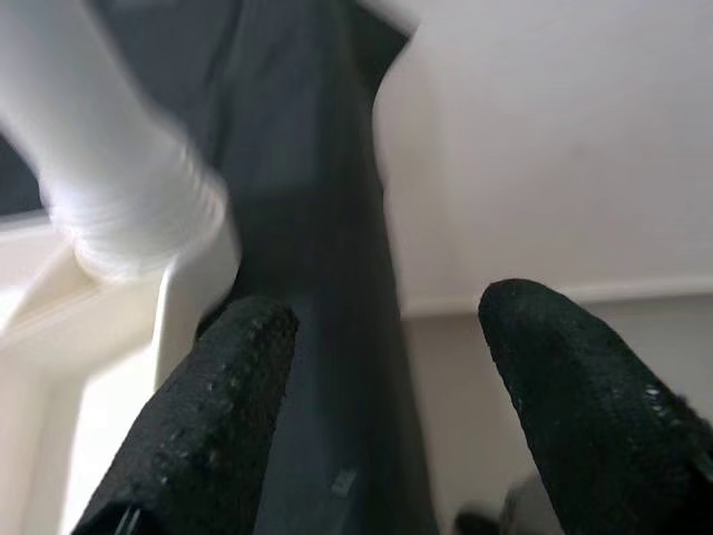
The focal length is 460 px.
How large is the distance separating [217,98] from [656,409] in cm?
31.1

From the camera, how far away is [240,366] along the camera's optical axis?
7.1 cm

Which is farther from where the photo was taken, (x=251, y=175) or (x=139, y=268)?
(x=251, y=175)

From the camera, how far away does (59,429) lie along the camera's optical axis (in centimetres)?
18.5

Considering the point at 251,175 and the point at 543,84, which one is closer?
the point at 251,175

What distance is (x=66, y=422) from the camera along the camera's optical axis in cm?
18.6

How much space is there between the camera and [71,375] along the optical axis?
193mm

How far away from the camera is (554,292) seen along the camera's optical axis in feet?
0.29

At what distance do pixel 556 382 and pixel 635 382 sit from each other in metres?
0.01

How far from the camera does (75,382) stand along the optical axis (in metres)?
0.19

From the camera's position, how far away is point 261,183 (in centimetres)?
25.4

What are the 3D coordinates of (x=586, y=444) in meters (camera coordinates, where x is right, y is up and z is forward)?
(0.033, -0.026, 0.067)

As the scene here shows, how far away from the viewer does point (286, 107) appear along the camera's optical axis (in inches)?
11.43

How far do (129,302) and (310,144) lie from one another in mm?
137

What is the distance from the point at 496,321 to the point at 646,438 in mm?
39

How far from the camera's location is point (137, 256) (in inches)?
7.14

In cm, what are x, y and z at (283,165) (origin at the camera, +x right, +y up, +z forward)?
(-4.4, 5.8, 26.0)

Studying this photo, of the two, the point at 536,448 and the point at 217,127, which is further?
the point at 217,127

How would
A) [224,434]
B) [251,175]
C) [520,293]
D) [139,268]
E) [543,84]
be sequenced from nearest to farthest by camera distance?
[224,434] < [520,293] < [139,268] < [251,175] < [543,84]

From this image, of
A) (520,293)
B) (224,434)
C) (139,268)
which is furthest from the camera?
(139,268)

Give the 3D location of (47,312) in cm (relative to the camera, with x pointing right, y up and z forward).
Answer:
(-13.0, -1.9, 18.8)

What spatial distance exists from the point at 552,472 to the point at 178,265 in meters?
0.15
